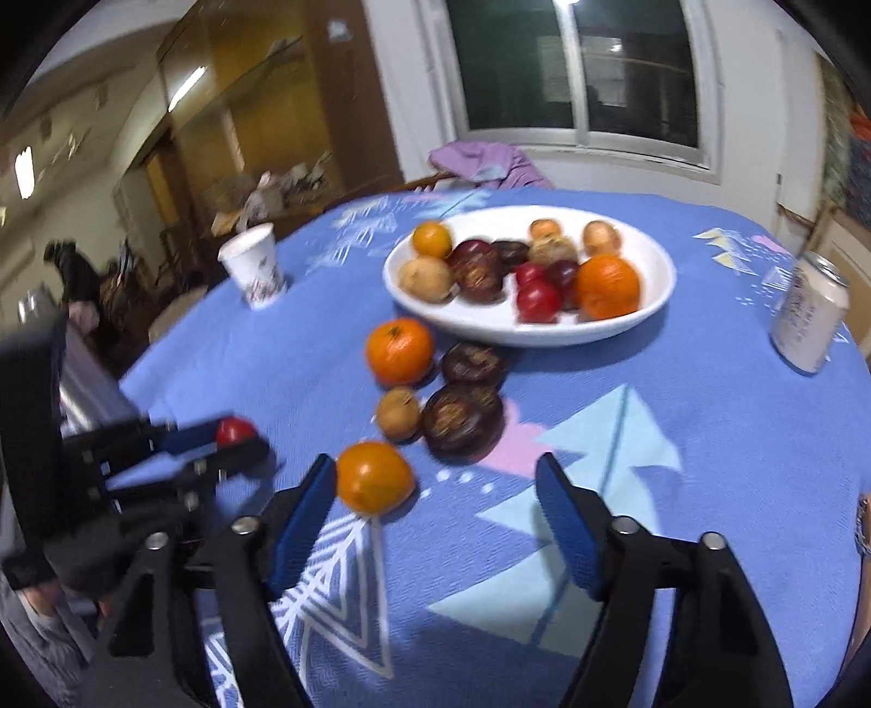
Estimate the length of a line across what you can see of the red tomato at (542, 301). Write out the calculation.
Real span ≈ 3.1 cm
Endpoints: (516, 301), (562, 301)
Span in the image = 562 - 516 = 46 px
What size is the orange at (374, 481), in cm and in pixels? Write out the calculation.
Real span ≈ 3.6 cm
Endpoints: (346, 449), (396, 506)
Span in the image = sqrt((396 - 346)^2 + (506 - 449)^2) = 76 px
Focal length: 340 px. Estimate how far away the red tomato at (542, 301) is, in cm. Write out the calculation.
Depth = focal length * real span / span in the image = 340 * 3.1 / 46 = 22.9 cm
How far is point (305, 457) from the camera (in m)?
0.194
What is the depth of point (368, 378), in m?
0.237
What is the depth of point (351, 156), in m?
1.063
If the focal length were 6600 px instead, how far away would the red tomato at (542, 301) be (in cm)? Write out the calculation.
Depth = focal length * real span / span in the image = 6600 * 3.1 / 46 = 444.8 cm
